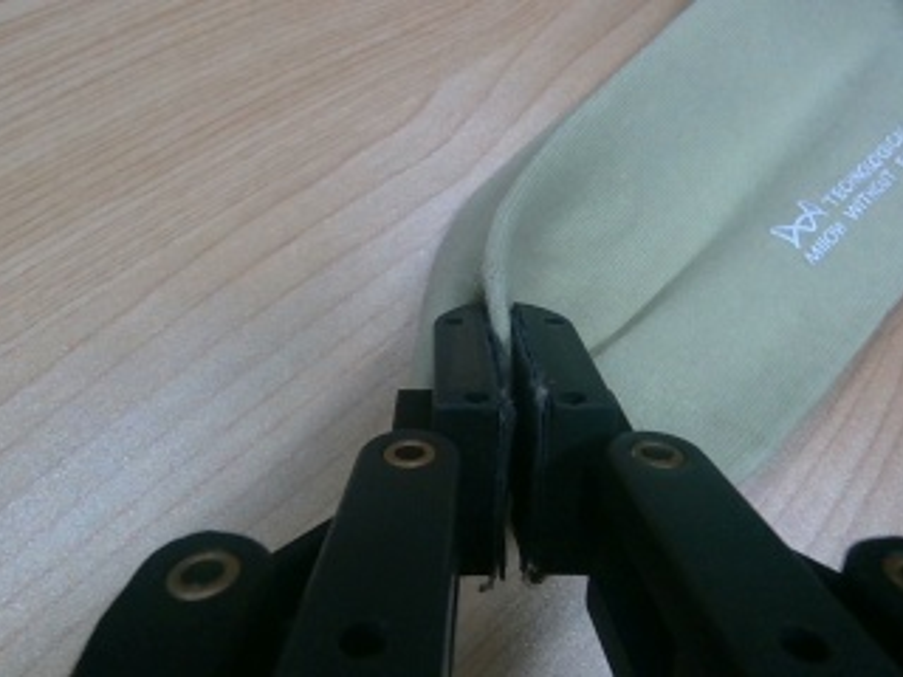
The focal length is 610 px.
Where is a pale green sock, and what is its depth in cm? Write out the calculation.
Location: (723, 218)
Edge pixels: (622, 71), (890, 305)
Size in pixels = sqrt((890 - 622)**2 + (305 - 71)**2) = 356 px
Physical size ~ 7.1 cm
Distance from the camera = focal length * physical size / size in pixels = 610 * 7.1 / 356 = 12.2 cm
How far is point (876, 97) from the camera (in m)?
0.137
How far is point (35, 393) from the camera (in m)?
0.111
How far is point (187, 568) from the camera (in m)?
0.059
